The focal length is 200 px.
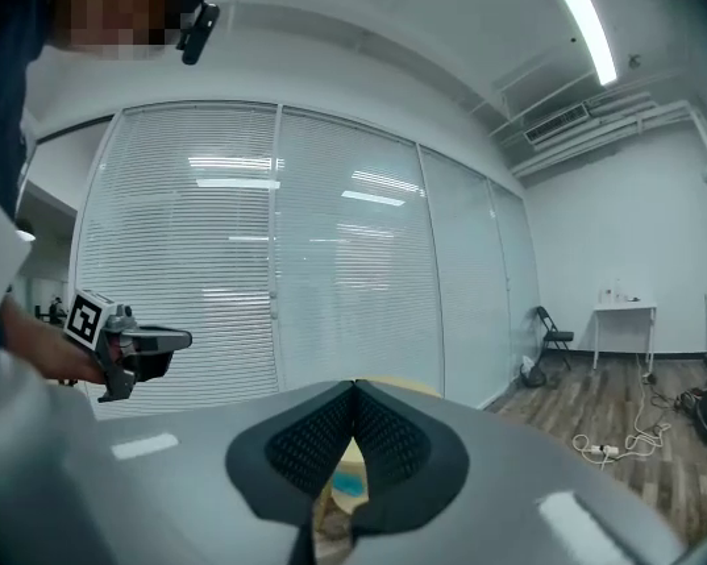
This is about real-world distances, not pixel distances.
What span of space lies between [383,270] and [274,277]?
627 millimetres

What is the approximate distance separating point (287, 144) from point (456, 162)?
59.83 inches

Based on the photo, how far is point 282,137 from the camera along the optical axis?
103.2 centimetres

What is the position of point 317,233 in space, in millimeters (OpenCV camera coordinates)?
(-194, -266, 1062)

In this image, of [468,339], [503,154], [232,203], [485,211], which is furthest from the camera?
[503,154]

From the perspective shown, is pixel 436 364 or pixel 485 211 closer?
pixel 436 364

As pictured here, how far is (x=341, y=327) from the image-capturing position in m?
1.054

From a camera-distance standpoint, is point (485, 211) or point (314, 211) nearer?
point (314, 211)

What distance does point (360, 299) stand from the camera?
3.654 feet

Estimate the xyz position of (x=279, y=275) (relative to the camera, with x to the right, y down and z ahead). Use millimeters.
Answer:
(-367, -33, 958)

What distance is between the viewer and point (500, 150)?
2118mm

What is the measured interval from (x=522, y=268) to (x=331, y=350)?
2341 mm

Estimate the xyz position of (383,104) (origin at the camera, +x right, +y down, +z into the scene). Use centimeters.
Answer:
(25.0, -148.1, 132.8)

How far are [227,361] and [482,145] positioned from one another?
3161 millimetres

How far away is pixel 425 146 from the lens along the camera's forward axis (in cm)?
144.3

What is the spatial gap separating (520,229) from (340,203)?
2.360 m

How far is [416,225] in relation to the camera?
1.337 metres

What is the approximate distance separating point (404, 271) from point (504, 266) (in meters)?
1.321

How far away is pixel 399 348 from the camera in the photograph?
117.5cm

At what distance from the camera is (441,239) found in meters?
1.404

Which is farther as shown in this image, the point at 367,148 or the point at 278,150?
the point at 367,148

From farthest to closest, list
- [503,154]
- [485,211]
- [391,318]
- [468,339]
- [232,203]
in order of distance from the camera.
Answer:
[503,154]
[485,211]
[468,339]
[391,318]
[232,203]

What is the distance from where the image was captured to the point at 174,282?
29.49 inches
